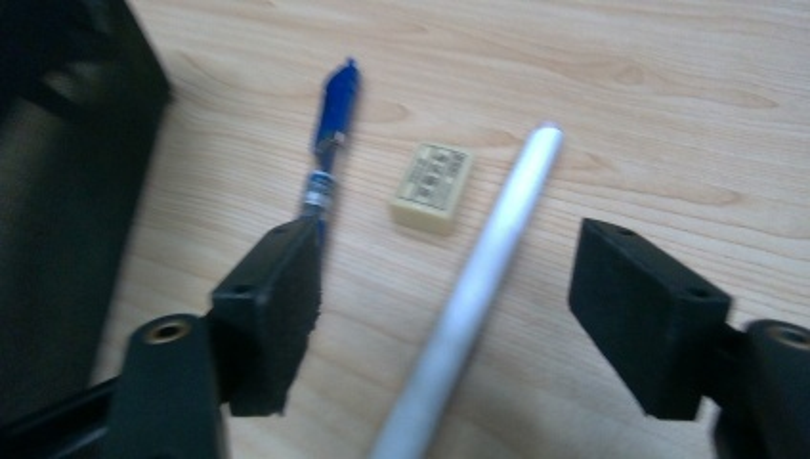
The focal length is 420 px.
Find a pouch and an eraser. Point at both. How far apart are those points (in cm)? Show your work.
Pouch: at (58, 192), depth: about 12.1 cm
Eraser: at (432, 188), depth: about 14.9 cm
Offset in the image plane: about 11.2 cm
Depth offset = 14.9 - 12.1 = 2.8 cm
Distance = sqrt(offset in the image plane^2 + depth offset^2) = sqrt(11.2^2 + 2.8^2) = 11.5 cm
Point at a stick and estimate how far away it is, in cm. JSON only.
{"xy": [478, 287], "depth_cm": 13.0}
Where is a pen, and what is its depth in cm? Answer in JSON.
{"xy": [329, 134], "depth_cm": 17.1}
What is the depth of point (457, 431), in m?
0.12
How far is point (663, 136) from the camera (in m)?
0.17
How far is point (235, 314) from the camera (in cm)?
6.6
